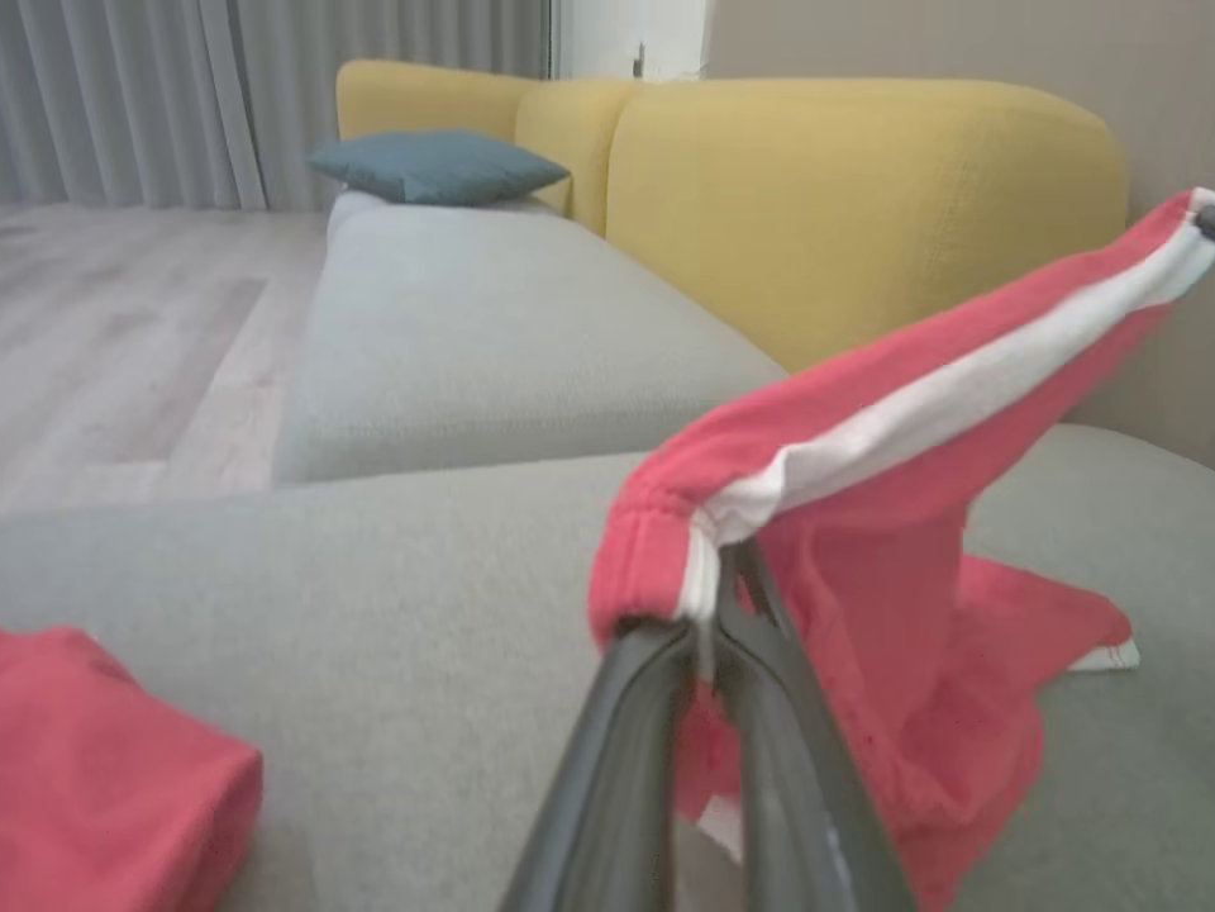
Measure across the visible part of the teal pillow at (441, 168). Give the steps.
Physical span ≈ 61.7 cm
Edge pixels: (314, 168), (563, 168)
Span in the image = 563 − 314 = 249 px
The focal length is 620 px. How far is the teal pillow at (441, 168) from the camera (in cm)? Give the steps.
Distance = focal length × physical span ÷ span in the image = 620 × 61.7 ÷ 249 = 153.6 cm
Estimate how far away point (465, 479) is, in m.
0.398
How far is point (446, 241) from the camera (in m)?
1.052
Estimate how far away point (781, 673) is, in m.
0.073
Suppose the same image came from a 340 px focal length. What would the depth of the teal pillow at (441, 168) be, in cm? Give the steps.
Distance = focal length × physical span ÷ span in the image = 340 × 61.7 ÷ 249 = 84.2 cm
